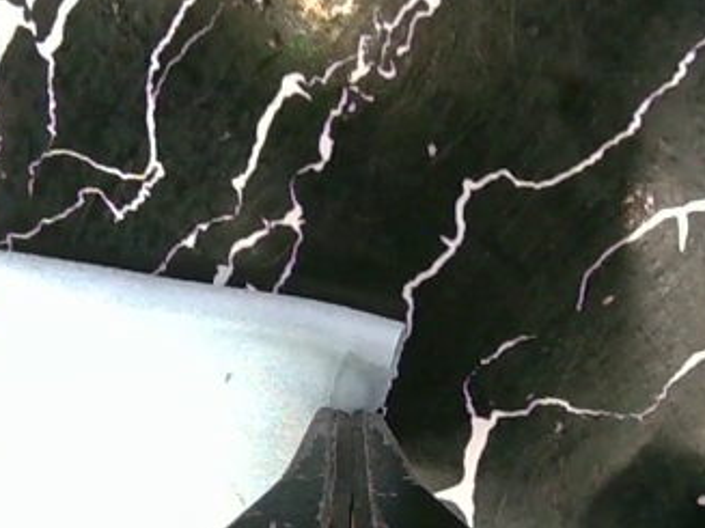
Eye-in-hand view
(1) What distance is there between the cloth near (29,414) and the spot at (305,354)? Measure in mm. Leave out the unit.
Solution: 56
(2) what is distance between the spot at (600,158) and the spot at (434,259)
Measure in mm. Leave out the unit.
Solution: 31
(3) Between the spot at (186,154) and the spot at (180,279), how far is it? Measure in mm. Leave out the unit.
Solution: 22
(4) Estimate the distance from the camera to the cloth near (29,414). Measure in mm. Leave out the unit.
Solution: 158
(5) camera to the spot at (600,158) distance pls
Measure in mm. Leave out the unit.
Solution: 132
